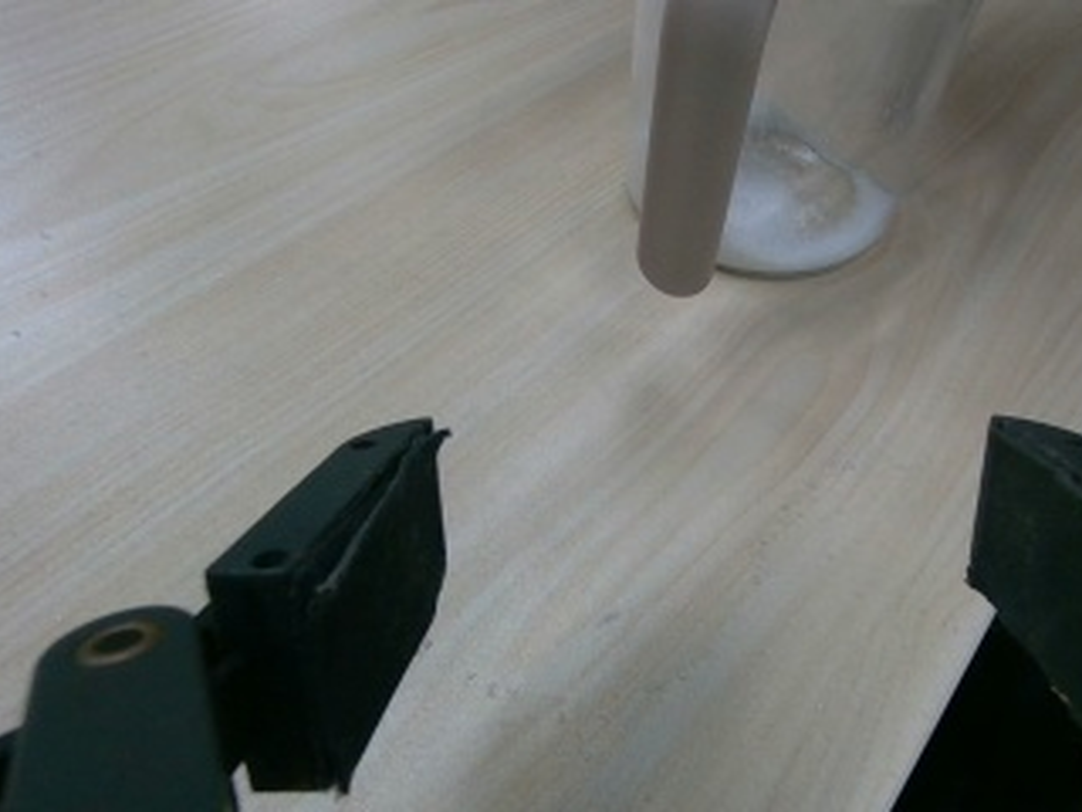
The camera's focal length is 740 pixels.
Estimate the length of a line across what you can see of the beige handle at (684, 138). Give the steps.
Physical span ≈ 1.7 cm
Edge pixels: (650, 131), (739, 151)
Span in pixels = √((739 - 650)² + (151 - 131)²) = 91 px
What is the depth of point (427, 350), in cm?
17.4
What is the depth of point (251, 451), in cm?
15.4
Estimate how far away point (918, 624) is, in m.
0.14
